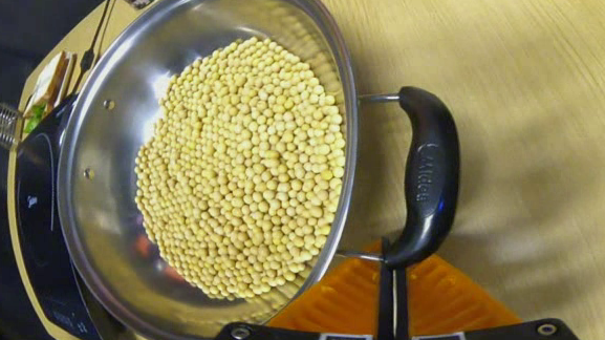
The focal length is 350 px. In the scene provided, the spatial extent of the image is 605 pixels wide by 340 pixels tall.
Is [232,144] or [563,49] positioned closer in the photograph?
[563,49]

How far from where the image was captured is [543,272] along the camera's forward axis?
13.5 cm

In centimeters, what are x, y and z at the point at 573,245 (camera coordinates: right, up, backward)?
(13.2, -5.4, -13.0)

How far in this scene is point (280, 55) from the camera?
0.228m

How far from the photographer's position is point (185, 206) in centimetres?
24.7

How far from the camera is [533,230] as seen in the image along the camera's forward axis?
0.143m

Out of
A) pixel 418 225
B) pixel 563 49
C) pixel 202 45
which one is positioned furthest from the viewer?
pixel 202 45

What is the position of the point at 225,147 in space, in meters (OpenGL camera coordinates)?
(-0.056, 0.016, -0.239)

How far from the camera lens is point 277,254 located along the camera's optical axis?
200mm

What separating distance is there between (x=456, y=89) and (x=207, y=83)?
19.1cm

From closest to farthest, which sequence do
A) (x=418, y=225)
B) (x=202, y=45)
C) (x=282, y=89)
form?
(x=418, y=225) → (x=282, y=89) → (x=202, y=45)

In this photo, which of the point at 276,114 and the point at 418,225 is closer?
the point at 418,225

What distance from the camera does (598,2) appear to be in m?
0.134

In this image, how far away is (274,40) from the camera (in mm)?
232

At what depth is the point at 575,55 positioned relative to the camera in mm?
142

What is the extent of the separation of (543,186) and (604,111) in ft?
0.210

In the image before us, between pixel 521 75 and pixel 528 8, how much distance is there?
6.2cm

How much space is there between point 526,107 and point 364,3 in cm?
15.3

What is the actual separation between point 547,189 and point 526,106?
0.184 feet

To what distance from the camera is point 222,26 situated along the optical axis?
245 millimetres

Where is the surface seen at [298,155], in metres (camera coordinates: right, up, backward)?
(-0.003, 0.010, -0.207)

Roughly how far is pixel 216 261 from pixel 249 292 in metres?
0.034

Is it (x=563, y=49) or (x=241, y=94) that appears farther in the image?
(x=241, y=94)
